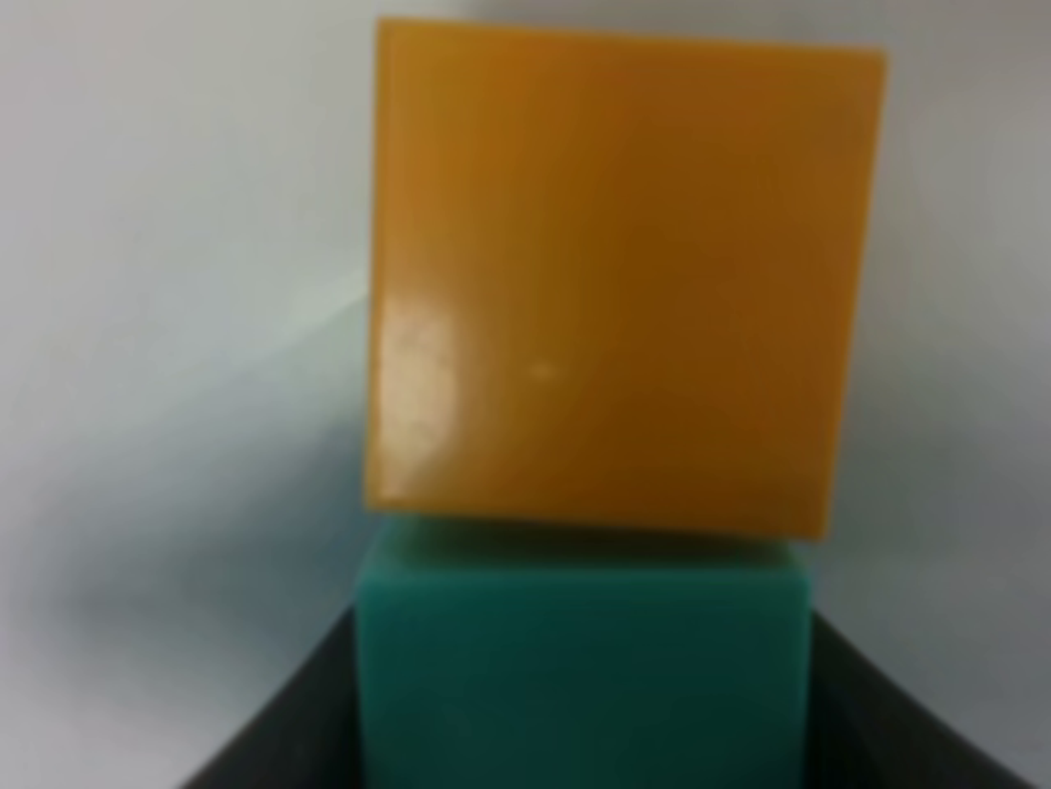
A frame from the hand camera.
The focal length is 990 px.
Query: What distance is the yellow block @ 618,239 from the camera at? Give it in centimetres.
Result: 8.3
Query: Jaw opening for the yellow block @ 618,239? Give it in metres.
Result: 0.041
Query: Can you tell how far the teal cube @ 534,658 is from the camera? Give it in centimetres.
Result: 9.3
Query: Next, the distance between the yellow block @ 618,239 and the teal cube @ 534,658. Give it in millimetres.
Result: 40
